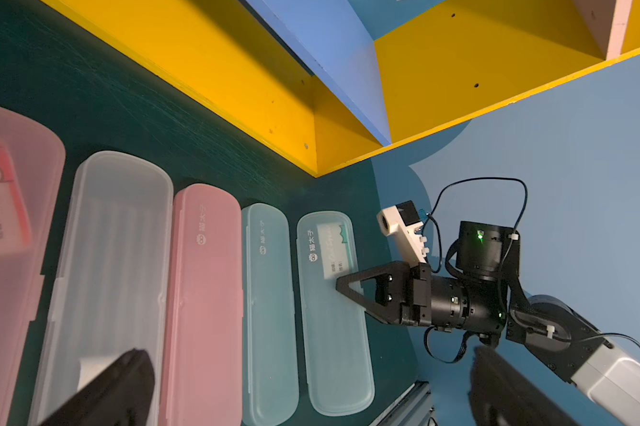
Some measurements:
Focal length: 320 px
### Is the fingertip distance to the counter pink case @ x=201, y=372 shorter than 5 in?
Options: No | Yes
No

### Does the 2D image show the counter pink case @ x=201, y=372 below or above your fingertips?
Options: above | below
below

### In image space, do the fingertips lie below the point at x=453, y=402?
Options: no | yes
no

